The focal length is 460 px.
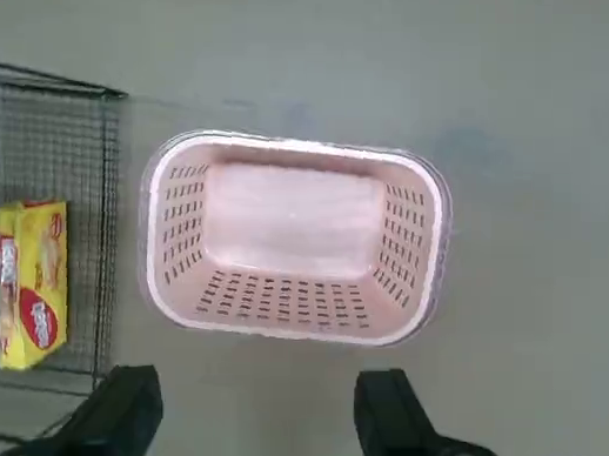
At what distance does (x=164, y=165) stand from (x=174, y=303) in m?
0.14

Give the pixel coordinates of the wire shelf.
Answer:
[40, 142]

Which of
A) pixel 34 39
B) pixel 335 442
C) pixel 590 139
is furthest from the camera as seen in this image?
pixel 335 442

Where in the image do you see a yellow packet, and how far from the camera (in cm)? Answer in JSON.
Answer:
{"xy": [31, 282], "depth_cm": 54.2}

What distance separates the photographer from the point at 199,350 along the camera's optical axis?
2.096 feet

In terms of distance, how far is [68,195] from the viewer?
23.60 inches

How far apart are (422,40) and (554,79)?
178 mm

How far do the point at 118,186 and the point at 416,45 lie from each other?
16.86 inches

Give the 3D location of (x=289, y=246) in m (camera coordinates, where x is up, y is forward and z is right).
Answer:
(-0.025, 0.612, -0.020)

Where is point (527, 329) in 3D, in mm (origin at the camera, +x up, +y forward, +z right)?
(-144, 646, 314)

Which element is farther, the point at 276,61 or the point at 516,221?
the point at 516,221

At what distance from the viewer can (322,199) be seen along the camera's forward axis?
60.3 cm

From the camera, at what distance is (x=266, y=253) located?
613 mm

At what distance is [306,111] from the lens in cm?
59.0

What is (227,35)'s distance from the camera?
1.878 ft

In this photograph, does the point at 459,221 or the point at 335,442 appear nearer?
the point at 459,221

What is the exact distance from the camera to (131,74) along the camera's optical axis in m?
0.58

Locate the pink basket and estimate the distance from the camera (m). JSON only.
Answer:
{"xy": [292, 300], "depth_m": 0.547}

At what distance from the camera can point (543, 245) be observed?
626mm

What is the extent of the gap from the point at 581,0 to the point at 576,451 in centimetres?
62.9
